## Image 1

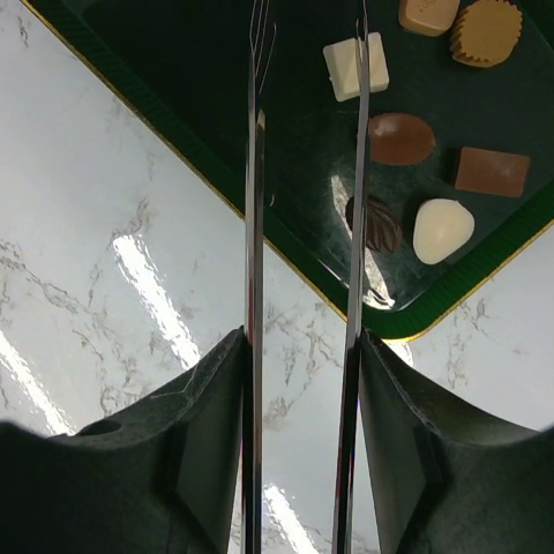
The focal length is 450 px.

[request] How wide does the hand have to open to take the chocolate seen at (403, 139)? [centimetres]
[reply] 3.1cm
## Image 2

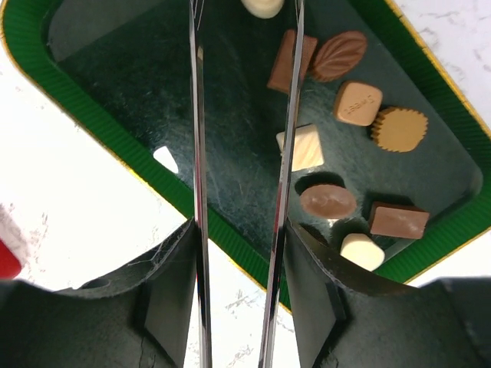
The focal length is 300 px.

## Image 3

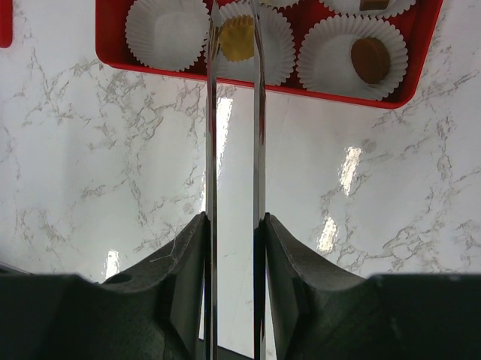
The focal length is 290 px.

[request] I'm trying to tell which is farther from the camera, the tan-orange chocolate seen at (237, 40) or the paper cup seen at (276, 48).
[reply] the paper cup
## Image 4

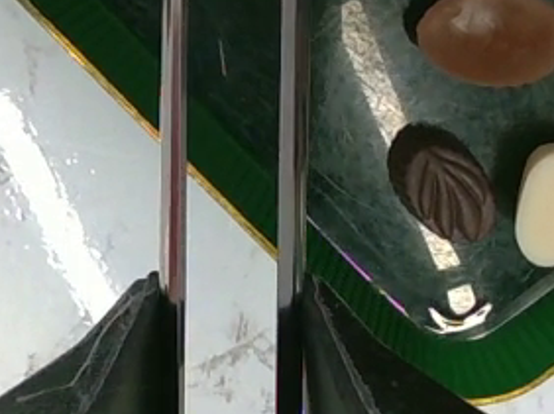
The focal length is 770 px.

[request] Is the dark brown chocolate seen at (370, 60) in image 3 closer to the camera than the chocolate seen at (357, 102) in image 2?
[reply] no
